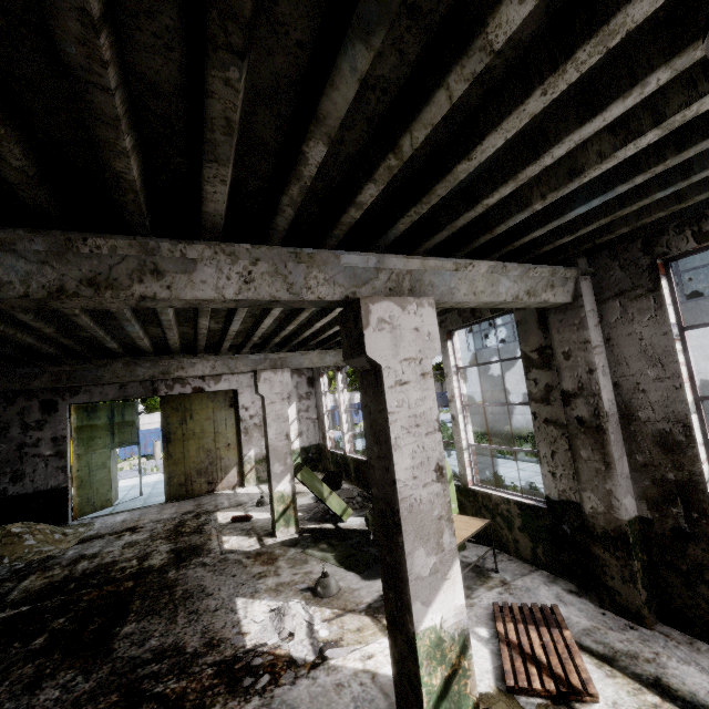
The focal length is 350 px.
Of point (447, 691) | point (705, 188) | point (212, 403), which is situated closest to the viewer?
point (447, 691)

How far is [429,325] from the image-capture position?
11.5ft

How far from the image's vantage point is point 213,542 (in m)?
8.45

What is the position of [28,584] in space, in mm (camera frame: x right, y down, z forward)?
(-6708, 4727, 7289)

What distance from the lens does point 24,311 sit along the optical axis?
433cm

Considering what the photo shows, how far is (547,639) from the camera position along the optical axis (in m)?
3.98

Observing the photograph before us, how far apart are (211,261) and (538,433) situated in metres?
5.22

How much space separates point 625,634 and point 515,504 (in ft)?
6.82

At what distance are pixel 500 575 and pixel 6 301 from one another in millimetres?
6812

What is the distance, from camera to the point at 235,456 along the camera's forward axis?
14.2 m

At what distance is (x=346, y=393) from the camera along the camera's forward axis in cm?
1304

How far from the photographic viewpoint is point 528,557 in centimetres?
581

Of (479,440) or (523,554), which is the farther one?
(479,440)

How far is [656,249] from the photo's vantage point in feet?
13.1

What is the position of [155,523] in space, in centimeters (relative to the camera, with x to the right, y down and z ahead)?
(-589, 501, 1051)

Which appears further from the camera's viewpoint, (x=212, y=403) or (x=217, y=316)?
(x=212, y=403)

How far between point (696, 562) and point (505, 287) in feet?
11.9

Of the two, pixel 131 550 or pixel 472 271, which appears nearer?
pixel 472 271

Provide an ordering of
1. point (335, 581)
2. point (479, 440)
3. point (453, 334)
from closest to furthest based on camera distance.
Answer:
point (335, 581) → point (453, 334) → point (479, 440)

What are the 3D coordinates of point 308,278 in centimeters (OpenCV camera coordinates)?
(-40, -67, 312)

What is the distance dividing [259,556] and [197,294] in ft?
21.5

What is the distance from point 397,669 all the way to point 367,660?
109 cm

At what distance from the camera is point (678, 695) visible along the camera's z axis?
326 cm
